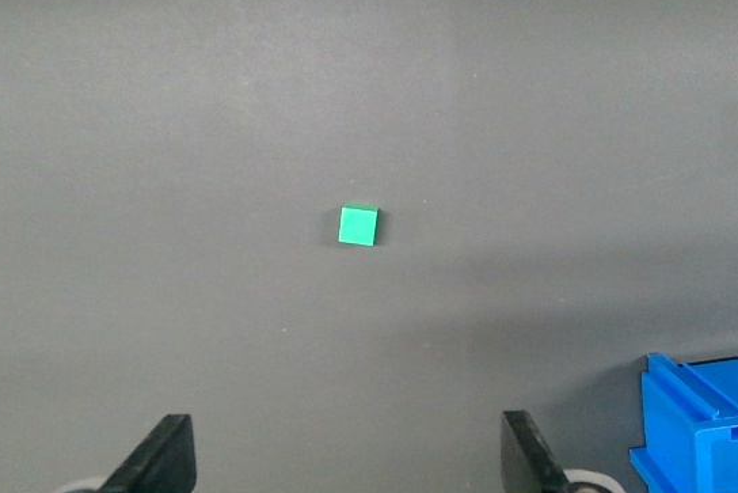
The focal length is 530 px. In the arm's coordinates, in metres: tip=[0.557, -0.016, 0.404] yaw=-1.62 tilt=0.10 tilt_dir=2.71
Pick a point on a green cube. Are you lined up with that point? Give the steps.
Green cube: pixel (357, 227)
Spot straight below the gripper: (386, 239)
Gap right in the image ≈ -0.029 m
Gap up in the image ≈ 0.018 m
Image right, in the arm's axes = (cos(yaw), sin(yaw)) = (cos(-1.62), sin(-1.62)) = (-0.049, -0.999)
Image up, in the arm's axes = (-sin(yaw), cos(yaw)) = (0.999, -0.049)
Move = gap right × image right + gap up × image up = -0.029 × (-0.049, -0.999) + 0.018 × (0.999, -0.049) = (0.019, 0.028) m
Goal = tip + move = (0.557, -0.016) + (0.019, 0.028) = (0.576, 0.012) m
Distance to move = √(0.019² + 0.028²) = 0.034 m
Lined up (within 0.02 m)? 0.034 ≥ 0.02, so no
